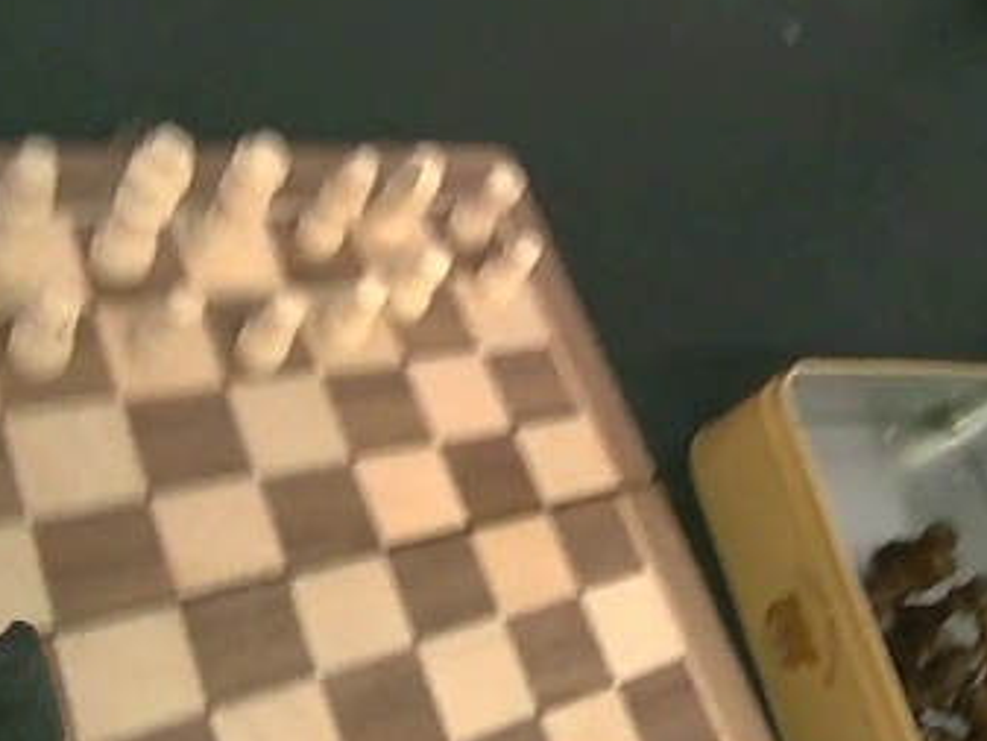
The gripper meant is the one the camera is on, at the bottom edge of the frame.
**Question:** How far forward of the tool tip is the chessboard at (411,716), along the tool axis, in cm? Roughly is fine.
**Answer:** About 16 centimeters

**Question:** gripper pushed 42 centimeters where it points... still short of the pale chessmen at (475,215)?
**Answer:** No

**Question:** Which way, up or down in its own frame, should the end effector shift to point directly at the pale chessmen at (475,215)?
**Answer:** Down

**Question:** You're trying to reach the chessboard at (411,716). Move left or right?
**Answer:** Left

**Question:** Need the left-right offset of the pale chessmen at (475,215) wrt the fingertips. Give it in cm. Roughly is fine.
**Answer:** Left: 4 centimeters

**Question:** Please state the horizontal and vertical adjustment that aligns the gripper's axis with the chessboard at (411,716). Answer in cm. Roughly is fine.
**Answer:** Left: 5 centimeters, down: 16 centimeters

